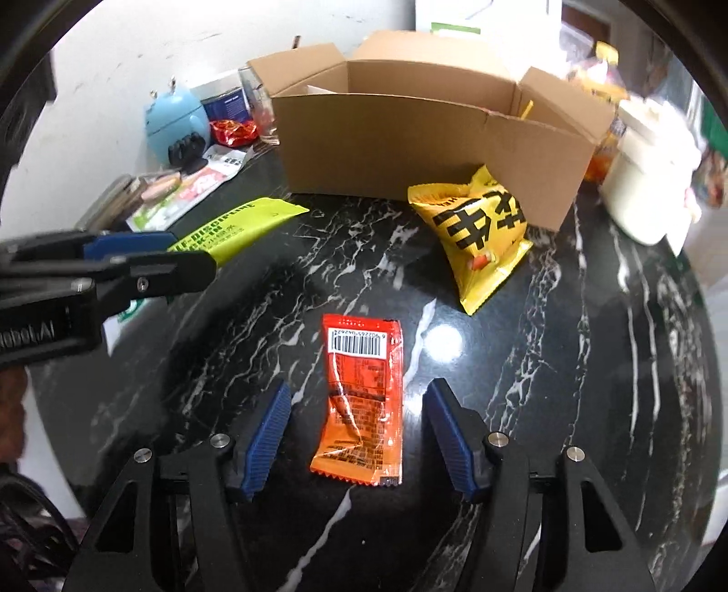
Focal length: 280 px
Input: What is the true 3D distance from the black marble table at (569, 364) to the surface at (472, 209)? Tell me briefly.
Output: Roughly 104 millimeters.
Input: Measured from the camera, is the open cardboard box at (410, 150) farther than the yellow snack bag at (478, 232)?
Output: yes
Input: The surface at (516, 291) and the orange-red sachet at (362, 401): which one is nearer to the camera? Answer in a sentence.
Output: I'd say the orange-red sachet at (362, 401).
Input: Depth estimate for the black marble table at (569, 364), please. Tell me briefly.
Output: 125 millimeters, roughly.
